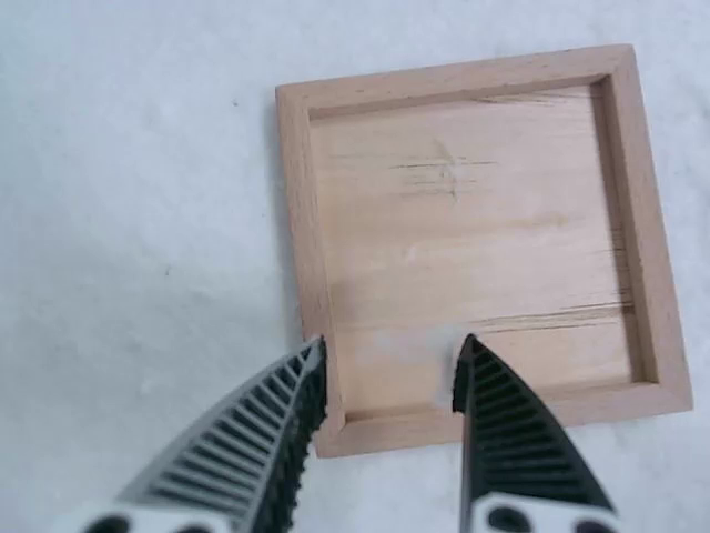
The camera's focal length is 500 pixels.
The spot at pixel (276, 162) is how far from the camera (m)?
~0.168 metres
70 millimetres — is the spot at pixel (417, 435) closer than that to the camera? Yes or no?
No
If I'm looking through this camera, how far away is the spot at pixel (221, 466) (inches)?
~3.4 inches
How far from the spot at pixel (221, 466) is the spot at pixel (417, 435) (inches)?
~3.5 inches
